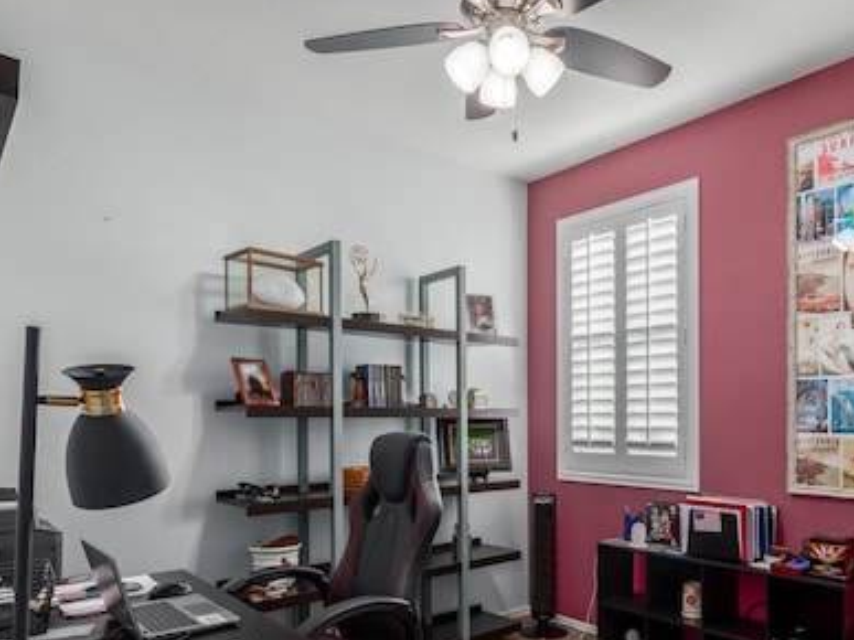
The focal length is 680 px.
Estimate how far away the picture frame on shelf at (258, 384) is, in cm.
307.4
